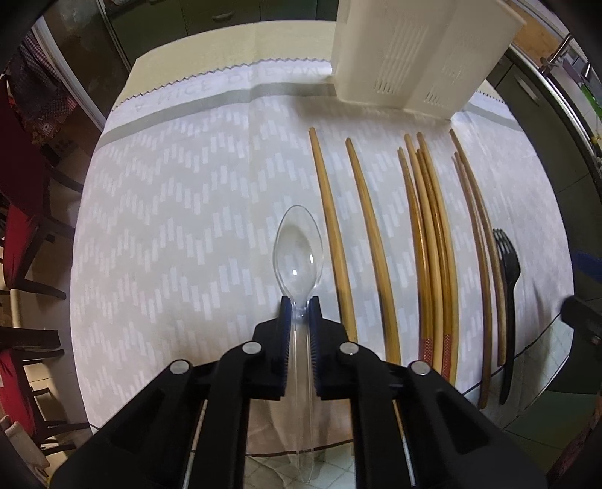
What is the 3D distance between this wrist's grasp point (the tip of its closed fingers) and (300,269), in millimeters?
23

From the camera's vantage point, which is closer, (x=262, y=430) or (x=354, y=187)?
(x=262, y=430)

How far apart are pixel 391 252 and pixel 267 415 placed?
0.434 feet

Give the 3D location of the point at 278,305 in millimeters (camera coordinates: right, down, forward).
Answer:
(-12, 34, 133)

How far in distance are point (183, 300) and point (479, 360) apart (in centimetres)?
22.5

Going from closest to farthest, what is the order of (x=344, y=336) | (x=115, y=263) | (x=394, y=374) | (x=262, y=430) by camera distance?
(x=394, y=374) → (x=344, y=336) → (x=262, y=430) → (x=115, y=263)

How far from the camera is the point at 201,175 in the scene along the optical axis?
0.153m

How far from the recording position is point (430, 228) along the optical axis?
146mm

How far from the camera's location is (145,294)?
130 millimetres

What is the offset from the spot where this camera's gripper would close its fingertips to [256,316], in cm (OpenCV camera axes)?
(-2.4, 0.6, 0.0)

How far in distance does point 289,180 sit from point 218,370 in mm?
124

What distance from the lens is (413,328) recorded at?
0.432ft

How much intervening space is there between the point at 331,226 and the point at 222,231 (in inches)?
2.74

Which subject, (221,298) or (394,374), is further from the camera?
(221,298)

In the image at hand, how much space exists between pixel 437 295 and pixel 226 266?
140mm

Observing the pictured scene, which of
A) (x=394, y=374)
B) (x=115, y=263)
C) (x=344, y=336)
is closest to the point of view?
(x=394, y=374)

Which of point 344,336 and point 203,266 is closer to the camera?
point 344,336

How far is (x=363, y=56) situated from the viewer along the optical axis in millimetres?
124

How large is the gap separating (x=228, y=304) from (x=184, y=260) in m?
0.041

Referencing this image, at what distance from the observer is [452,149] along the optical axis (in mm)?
172

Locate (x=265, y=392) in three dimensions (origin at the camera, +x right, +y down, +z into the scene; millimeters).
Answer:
(-11, 49, 67)

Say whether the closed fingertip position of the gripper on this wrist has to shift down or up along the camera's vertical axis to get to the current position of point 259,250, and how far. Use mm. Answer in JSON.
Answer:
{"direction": "up", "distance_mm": 33}

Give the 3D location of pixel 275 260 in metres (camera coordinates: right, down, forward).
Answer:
(-0.014, 0.008, 0.138)

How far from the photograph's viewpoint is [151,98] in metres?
0.178

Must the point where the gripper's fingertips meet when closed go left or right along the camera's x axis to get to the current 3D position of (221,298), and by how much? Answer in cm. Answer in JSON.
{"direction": "left", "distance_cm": 4.7}

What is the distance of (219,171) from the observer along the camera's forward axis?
0.154m

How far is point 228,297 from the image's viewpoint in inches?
5.24
